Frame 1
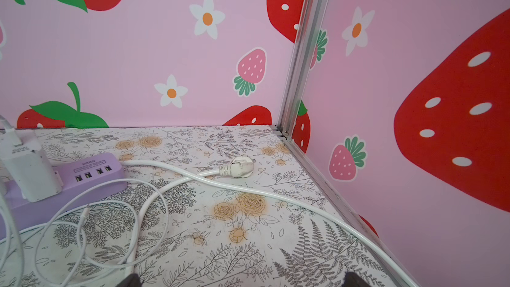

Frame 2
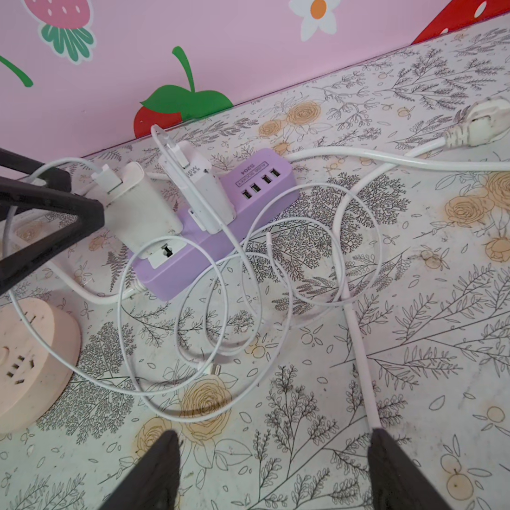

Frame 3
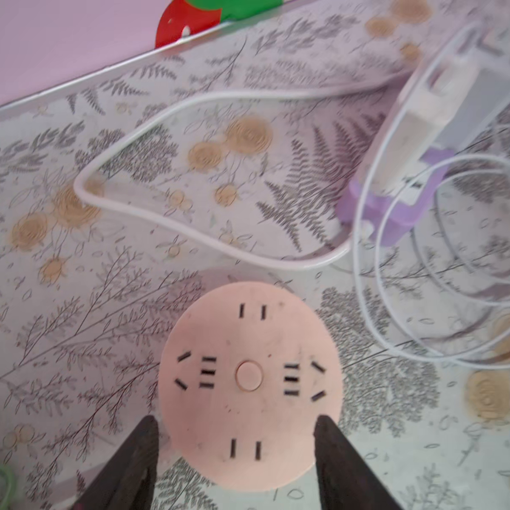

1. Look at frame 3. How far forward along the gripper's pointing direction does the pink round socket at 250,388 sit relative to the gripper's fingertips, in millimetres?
Roughly 41 mm.
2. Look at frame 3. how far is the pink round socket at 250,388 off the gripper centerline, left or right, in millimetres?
Close to 7 mm to the right.
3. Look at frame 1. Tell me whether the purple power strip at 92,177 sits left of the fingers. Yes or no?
yes
